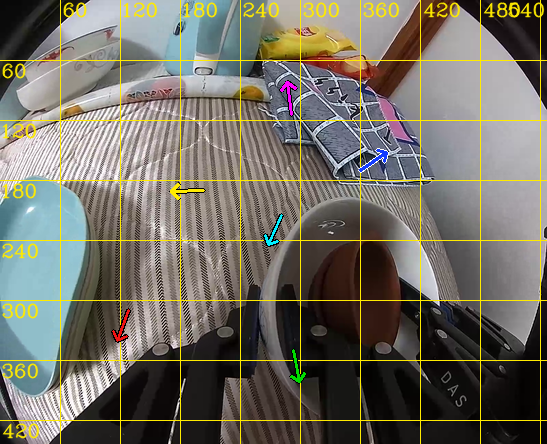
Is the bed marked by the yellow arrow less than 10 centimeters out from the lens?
No.
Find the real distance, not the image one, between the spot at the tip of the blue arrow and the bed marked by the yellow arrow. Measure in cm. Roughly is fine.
27 centimeters.
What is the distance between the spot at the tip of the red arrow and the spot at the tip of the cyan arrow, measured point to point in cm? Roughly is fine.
13 centimeters.
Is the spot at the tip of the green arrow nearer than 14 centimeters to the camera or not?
Yes.
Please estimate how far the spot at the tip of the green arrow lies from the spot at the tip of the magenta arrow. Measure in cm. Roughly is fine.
26 centimeters.
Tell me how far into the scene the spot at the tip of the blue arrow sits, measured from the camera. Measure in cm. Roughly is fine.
24 centimeters.
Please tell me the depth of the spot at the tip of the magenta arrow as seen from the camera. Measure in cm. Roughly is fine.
19 centimeters.
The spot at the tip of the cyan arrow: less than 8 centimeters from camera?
No.
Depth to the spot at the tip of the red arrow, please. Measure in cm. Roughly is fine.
10 centimeters.
